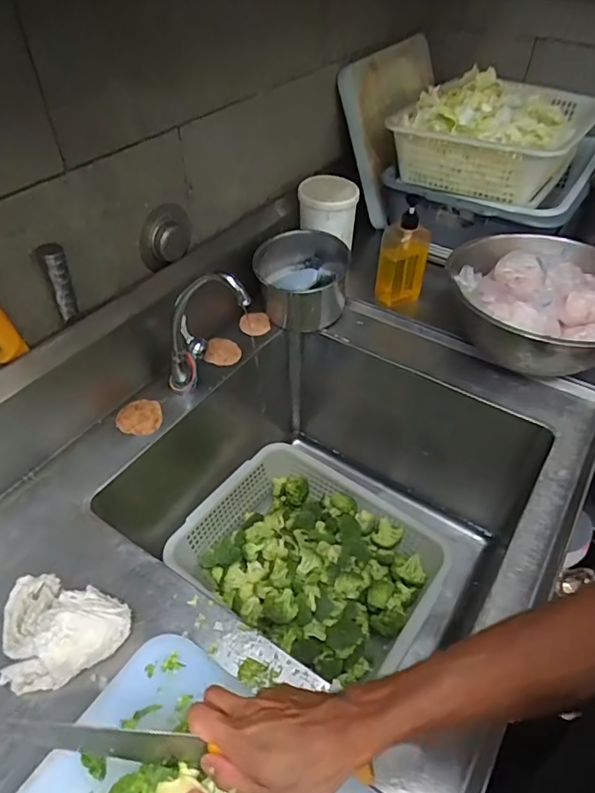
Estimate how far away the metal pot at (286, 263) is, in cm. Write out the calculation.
Endpoints: (300, 230), (300, 333)
Physical size ≈ 19.8 cm
Size in pixels = 333 - 230 = 103 px
Focal length ≈ 510 px
Distance = focal length × physical size / size in pixels = 510 × 19.8 / 103 = 98.0 cm
